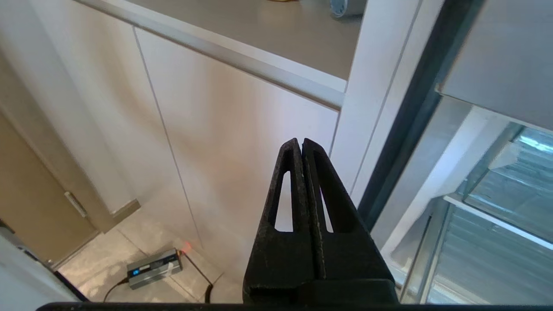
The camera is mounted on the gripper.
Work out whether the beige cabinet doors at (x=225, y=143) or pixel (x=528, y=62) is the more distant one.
The beige cabinet doors at (x=225, y=143).
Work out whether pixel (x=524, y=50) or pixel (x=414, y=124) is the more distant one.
Pixel (x=414, y=124).
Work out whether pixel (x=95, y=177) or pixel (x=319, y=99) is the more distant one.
Pixel (x=95, y=177).
